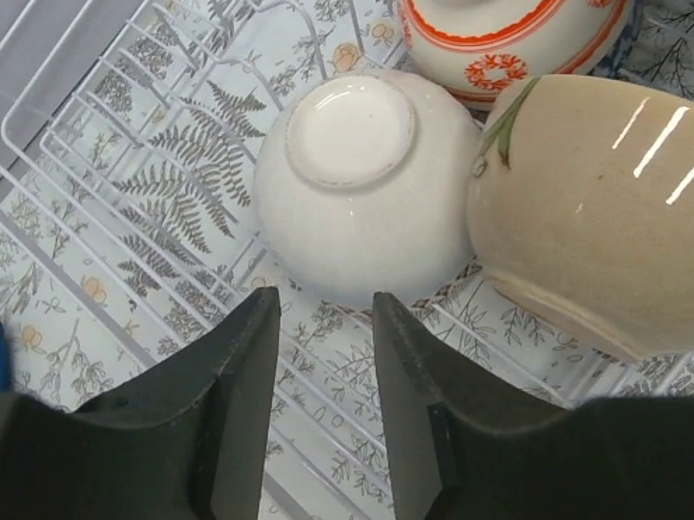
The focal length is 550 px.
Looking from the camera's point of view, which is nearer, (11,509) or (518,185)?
(11,509)

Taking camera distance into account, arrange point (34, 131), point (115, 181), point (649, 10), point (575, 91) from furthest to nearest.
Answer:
point (34, 131) > point (115, 181) > point (649, 10) > point (575, 91)

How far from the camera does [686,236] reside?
148 millimetres

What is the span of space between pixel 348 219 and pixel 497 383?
5.55 inches

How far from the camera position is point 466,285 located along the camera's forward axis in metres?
0.30

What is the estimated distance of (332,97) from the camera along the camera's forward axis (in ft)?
0.74

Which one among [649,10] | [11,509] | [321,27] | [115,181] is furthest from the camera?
[115,181]

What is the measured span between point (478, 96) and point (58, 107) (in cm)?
31.1

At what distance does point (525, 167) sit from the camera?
0.17 metres

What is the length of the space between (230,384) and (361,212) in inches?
5.70

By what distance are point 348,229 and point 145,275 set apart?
7.31 inches

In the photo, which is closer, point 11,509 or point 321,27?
point 11,509

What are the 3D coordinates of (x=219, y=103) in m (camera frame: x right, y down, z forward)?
(-0.084, -0.103, 0.356)

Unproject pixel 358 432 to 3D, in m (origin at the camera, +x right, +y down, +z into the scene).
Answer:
(0.006, 0.093, 0.303)

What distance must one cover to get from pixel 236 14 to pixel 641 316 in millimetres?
314

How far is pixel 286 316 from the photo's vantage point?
322 millimetres

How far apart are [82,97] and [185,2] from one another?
10.2cm

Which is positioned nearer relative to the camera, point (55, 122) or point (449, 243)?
point (449, 243)

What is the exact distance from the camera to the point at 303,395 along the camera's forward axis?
31.4 centimetres

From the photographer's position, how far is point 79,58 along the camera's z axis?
1.253 ft

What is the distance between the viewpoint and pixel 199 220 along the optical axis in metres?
0.35

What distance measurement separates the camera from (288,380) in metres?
0.32

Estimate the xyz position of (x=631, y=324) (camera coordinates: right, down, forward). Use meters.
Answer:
(0.085, 0.019, 0.166)
